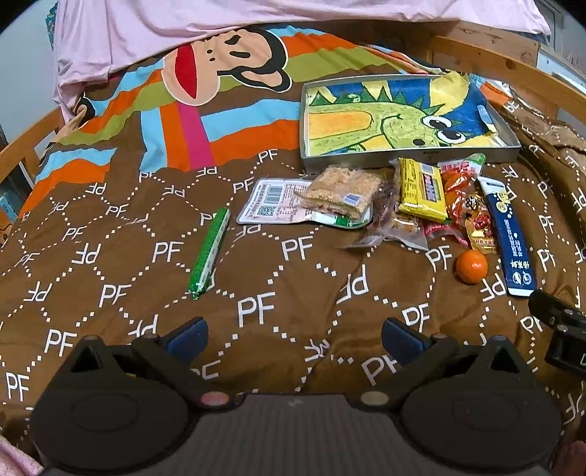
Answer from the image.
Estimate how far from the lens pixel (x=175, y=369) is.
=> 7.1 cm
How far does pixel (x=377, y=153) lie from the point of view of this shot?
=> 34.3 cm
Please report the distance between the lens and pixel (x=153, y=355).
=> 7.7 cm
which is deeper pixel (x=212, y=373) or pixel (x=467, y=266)
=> pixel (x=467, y=266)
the depth at pixel (x=139, y=187)?
=> 34.4 cm
I'd like the distance from the camera to pixel (x=429, y=55).
=> 58.8 cm
